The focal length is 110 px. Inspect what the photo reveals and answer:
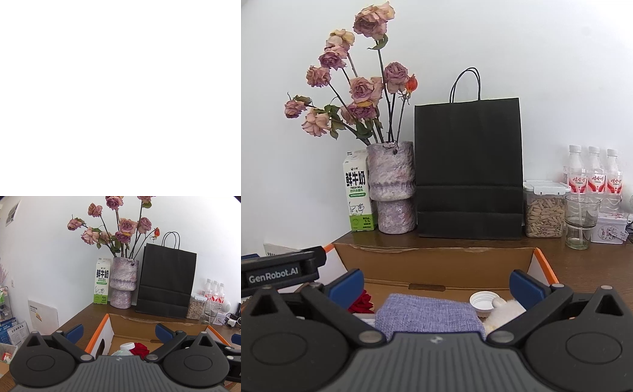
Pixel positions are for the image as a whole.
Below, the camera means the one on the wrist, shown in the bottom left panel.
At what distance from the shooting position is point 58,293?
737mm

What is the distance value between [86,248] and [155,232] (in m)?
0.43

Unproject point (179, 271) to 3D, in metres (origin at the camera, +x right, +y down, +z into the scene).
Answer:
(0.273, -0.117, 0.453)

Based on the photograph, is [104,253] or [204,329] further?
[104,253]

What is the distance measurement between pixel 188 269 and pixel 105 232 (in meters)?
0.43

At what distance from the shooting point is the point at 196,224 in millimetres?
450

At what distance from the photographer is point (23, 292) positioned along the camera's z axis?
33.07 inches

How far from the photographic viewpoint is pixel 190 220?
0.45 metres

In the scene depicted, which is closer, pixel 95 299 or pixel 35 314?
pixel 95 299

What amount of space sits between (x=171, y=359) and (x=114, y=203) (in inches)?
17.97

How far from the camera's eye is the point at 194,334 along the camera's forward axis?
28.8cm

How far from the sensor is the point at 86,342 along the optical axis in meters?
0.28

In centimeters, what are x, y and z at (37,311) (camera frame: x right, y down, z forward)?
(-76.9, 13.9, 83.6)

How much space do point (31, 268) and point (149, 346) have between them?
105.5 cm

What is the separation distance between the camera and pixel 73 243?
62.9 cm

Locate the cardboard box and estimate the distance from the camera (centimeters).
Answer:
(150, 328), 29.9 centimeters

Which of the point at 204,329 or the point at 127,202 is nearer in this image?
the point at 204,329

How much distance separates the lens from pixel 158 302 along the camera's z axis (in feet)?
1.64
